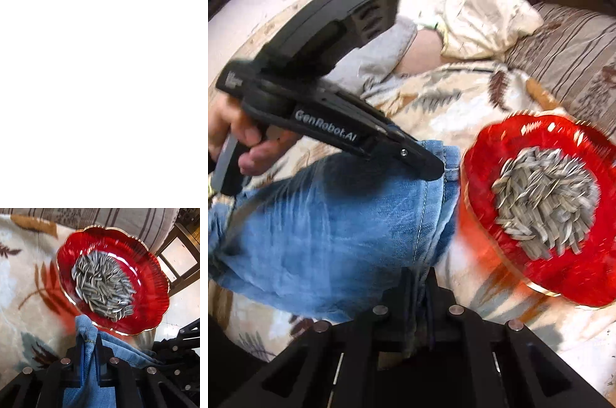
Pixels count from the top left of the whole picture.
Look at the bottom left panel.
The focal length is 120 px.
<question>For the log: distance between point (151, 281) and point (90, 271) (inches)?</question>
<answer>roughly 5.1 in</answer>
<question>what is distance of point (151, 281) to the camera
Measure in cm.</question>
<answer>roughly 23.5 cm</answer>
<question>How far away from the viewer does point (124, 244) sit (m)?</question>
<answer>roughly 0.232 m</answer>
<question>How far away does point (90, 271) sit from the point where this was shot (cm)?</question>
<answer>roughly 19.8 cm</answer>
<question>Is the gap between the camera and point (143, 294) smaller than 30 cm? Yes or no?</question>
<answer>yes</answer>
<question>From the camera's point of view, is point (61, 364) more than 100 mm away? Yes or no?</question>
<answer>no</answer>
